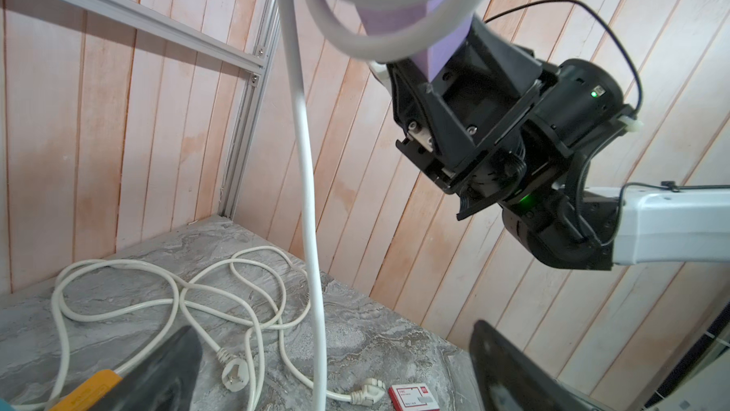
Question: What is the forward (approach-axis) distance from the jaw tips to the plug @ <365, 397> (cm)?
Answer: 14.8 centimetres

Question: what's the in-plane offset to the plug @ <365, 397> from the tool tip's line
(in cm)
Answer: right 4.2 centimetres, then down 33.6 centimetres

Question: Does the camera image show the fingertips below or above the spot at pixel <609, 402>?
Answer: above

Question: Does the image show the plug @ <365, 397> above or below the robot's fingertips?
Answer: below

